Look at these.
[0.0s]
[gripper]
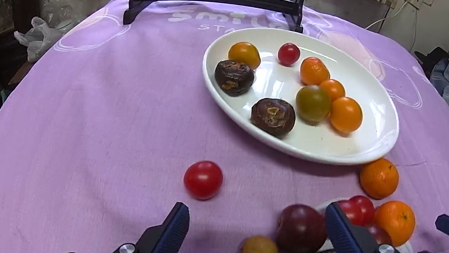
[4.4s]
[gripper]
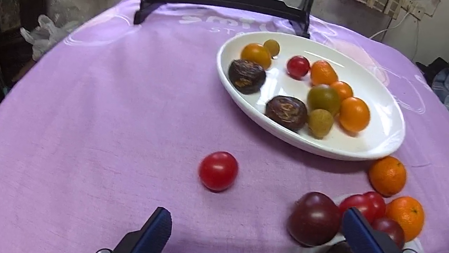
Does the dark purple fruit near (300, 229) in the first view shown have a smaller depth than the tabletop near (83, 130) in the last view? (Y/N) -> Y.
